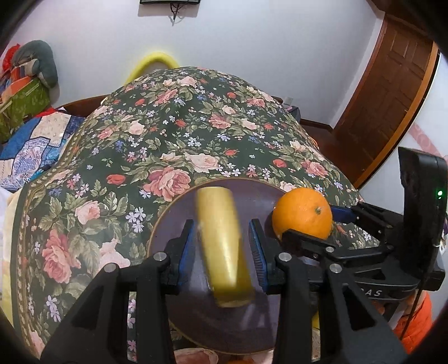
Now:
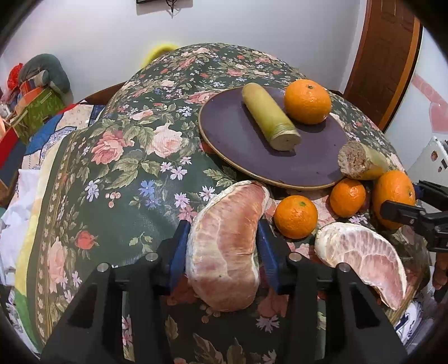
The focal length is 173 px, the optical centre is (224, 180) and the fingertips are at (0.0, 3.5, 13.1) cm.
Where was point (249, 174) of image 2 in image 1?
[194, 343]
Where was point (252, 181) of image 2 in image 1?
[197, 350]
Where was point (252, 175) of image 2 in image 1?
[197, 344]
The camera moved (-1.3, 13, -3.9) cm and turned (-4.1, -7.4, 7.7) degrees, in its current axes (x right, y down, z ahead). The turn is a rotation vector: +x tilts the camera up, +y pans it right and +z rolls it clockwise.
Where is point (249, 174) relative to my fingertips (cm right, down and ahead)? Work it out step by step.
Match in image 1: (194, 343)
Lens distortion: too large to triangulate
Depth by eye ≈ 13.9 cm
Right of the camera = (x − centre x) × depth / focal length = (249 − 224) × 13.9 / 173 = 2.0 cm
Down from the camera = (y − centre y) × depth / focal length = (174 − 180) × 13.9 / 173 = -0.5 cm
Offset = (right, down, depth) − fingertips = (2.0, -0.5, 13.9) − (0.0, 3.5, 13.1) = (2.0, -4.0, 0.8) cm
Between the fingers? no
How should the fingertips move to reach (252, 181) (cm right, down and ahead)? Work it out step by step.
Match in image 1: (197, 350)
Lens distortion: too large to triangulate
Depth by eye ≈ 13.9 cm
Right of the camera = (x − centre x) × depth / focal length = (252 − 224) × 13.9 / 173 = 2.2 cm
Down from the camera = (y − centre y) × depth / focal length = (181 − 180) × 13.9 / 173 = 0.1 cm
Offset = (right, down, depth) − fingertips = (2.2, 0.1, 13.9) − (0.0, 3.5, 13.1) = (2.2, -3.4, 0.8) cm
Between the fingers? no
